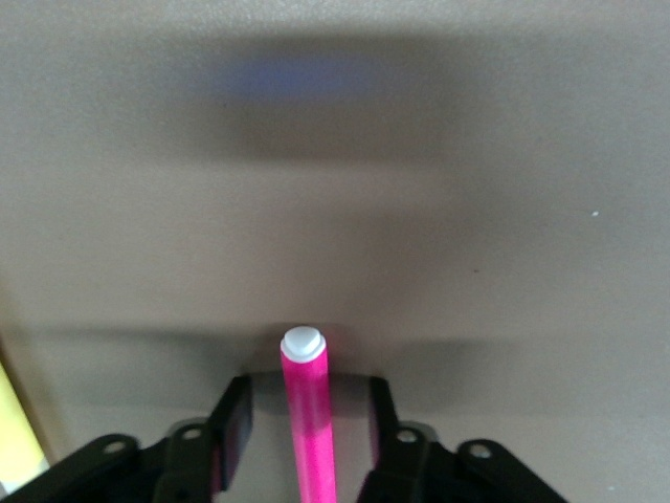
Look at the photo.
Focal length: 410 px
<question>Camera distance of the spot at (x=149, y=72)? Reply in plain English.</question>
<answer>Relative to the camera, the spot at (x=149, y=72) sits at a depth of 109 mm.</answer>
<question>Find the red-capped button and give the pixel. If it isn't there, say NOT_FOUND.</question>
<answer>NOT_FOUND</answer>
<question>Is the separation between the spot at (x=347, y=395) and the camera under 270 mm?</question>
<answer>Yes</answer>
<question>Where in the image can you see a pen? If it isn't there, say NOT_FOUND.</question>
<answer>(x=308, y=418)</answer>
